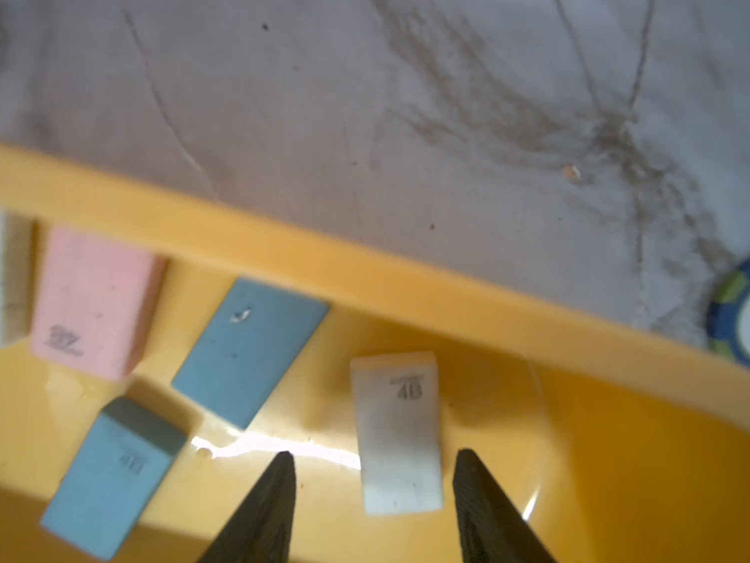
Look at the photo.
**How much left-right adjustment before the fingers are lined up with the white block eraser seen at column 397, row 425?**
About 0.5 cm right.

